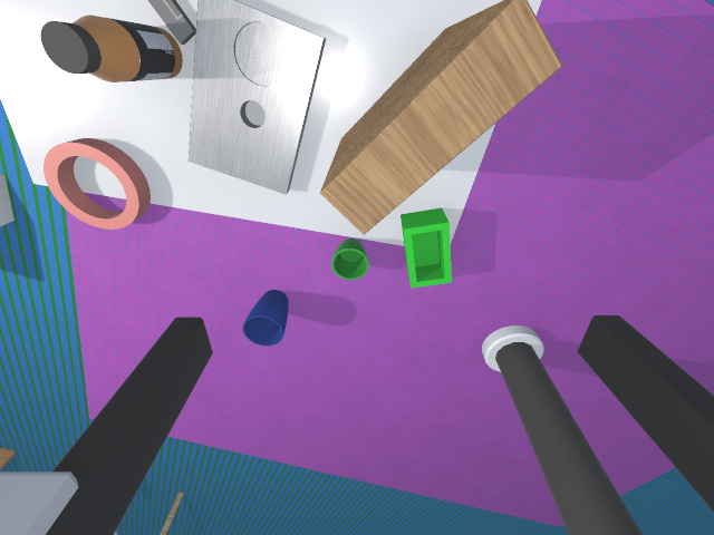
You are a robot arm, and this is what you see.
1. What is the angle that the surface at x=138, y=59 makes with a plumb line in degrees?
0
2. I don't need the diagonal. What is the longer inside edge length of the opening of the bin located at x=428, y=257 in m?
0.07
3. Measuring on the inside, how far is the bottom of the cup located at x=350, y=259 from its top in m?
0.03
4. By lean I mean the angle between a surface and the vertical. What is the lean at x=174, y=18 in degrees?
89
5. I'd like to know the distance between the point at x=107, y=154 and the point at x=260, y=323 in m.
0.27
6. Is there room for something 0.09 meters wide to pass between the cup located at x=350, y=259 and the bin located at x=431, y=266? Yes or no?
no
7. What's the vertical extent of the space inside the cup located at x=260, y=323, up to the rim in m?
0.06
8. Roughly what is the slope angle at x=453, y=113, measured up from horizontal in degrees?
0
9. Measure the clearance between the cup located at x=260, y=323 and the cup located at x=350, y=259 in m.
0.10
